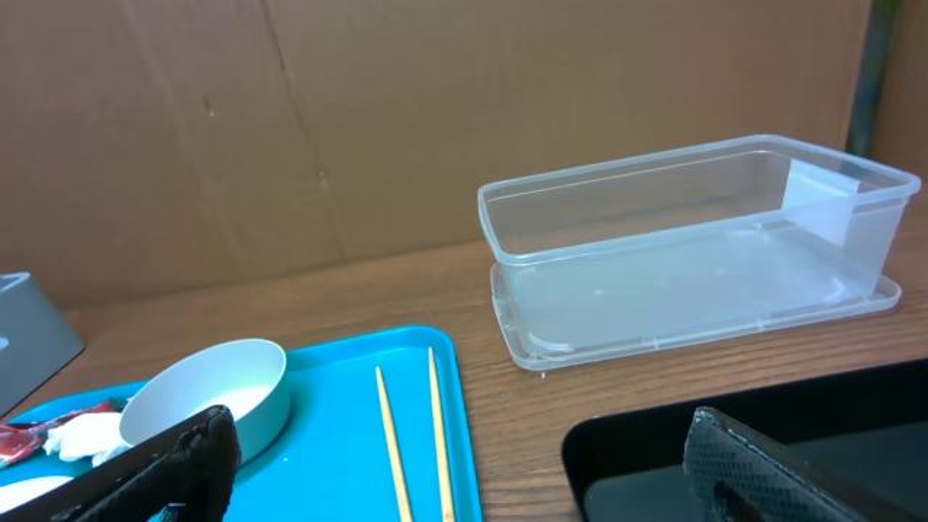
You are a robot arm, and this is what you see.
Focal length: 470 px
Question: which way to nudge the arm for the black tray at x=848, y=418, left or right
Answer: right

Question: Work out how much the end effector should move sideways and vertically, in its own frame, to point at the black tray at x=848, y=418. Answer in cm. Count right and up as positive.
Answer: 22.9, -12.9

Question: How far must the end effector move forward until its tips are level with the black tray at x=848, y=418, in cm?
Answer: 14.1

